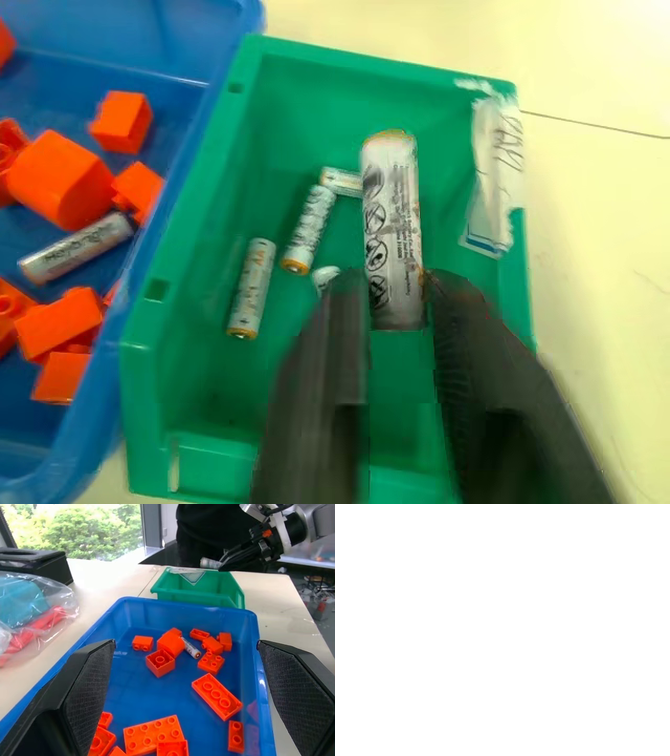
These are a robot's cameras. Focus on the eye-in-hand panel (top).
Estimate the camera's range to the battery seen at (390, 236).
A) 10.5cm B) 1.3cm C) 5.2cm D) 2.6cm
A

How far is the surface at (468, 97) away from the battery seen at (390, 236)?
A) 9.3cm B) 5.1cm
A

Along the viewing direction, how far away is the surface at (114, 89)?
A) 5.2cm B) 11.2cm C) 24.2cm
C

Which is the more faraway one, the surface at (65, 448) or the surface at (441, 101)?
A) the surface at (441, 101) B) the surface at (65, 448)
A

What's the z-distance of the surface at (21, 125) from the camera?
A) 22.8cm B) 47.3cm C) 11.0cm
A

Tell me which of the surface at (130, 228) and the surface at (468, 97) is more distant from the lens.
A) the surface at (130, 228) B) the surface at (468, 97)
A

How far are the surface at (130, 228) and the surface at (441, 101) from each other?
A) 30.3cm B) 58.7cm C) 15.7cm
C

